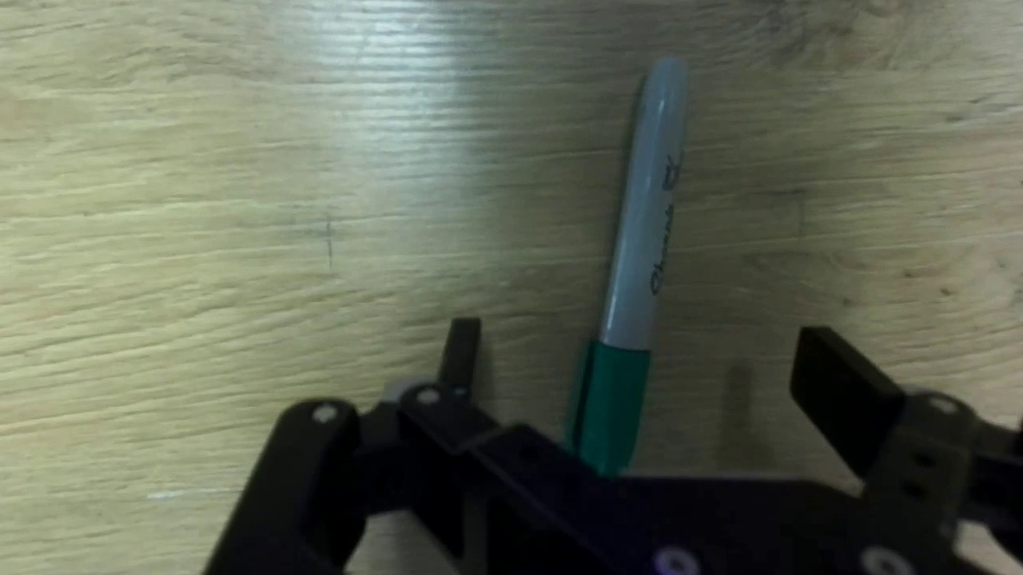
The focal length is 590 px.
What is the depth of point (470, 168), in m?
0.188
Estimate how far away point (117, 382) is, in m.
0.186
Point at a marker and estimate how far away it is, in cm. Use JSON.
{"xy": [652, 216], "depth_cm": 17.7}
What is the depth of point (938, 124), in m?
0.198
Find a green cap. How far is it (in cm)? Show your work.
Pixel: (619, 396)
Endpoints: (577, 402), (640, 414)
Apparent span = √((640 - 577)² + (414 - 402)²) = 64 px
True span ≈ 2.0 cm
Depth = focal length · true span / apparent span = 590 · 2.0 / 64 = 18.4 cm
